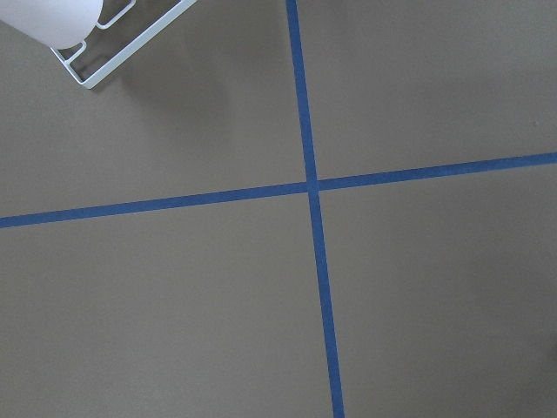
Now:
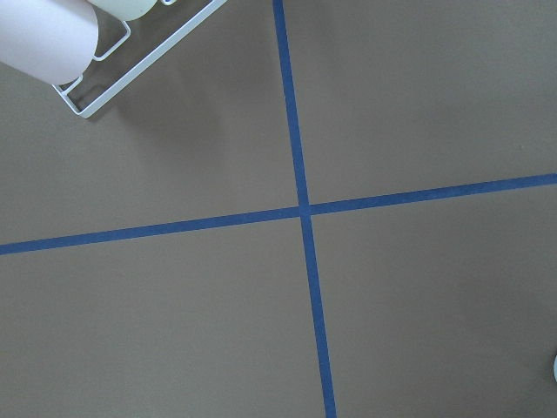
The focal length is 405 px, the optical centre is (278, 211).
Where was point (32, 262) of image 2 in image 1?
[33, 236]
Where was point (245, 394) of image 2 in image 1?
[250, 371]
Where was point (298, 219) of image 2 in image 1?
[305, 194]
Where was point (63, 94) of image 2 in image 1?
[66, 63]
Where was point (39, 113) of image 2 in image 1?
[41, 83]
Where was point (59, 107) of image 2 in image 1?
[62, 76]
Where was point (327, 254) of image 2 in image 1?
[335, 231]
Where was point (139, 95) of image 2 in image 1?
[144, 65]
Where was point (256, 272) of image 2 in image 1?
[262, 248]
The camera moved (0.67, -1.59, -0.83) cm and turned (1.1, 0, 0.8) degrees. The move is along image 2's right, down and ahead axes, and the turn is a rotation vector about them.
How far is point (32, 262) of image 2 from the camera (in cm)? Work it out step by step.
Same point in image 1: (33, 236)
Lens distortion: small
Without the rotation = (33, 236) rotated by (-1.1, 0, -0.8) degrees = (33, 247)
Shift in y = 247 - 262 = -15 px
Pixels from centre = 247 - 211 = 36 px
Depth = (focal length × move down - pixels from centre × move ahead) / shift = (405 × (-1.59) - 36 × (-0.83)) / (-15) = (-643.95 - (-29.88)) / (-15) = -614.07 / (-15) = 40.9 cm
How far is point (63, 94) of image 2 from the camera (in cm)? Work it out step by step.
Same point in image 1: (66, 63)
Lens distortion: small
Without the rotation = (66, 63) rotated by (-1.1, 0, -0.8) degrees = (65, 75)
Shift in y = 75 - 94 = -19 px
Pixels from centre = 75 - 211 = -136 px
Depth = (focal length × move down - pixels from centre × move ahead) / shift = (405 × (-1.59) - (-136) × (-0.83)) / (-19) = (-643.95 - 112.88) / (-19) = -756.83 / (-19) = 39.8 cm
